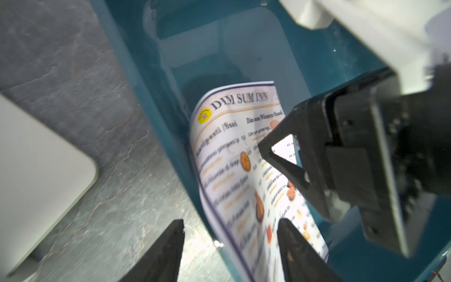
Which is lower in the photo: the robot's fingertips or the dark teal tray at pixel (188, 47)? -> The robot's fingertips
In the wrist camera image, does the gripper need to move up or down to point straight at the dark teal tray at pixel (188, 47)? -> Up
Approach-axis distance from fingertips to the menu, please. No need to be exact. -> 0.03 m
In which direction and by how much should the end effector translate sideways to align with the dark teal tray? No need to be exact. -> Left by 0.04 m
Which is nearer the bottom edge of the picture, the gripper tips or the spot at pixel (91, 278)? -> The spot at pixel (91, 278)
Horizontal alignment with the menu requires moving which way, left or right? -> Right
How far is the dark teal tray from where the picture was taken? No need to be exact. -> 0.17 m
